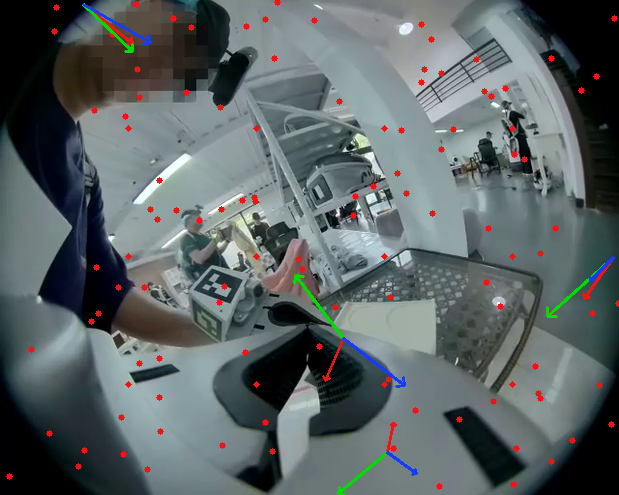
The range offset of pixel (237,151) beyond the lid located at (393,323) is 1.98 meters.
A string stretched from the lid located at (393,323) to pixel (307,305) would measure 0.22 meters.
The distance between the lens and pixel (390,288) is 0.51 meters.
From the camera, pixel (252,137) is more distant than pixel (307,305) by 1.91 meters.
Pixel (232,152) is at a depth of 2.21 meters.
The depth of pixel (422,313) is 0.26 meters.
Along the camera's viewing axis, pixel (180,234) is 3.36 meters out.
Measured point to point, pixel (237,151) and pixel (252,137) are 0.40 meters apart.
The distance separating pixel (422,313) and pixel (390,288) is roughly 0.26 meters.
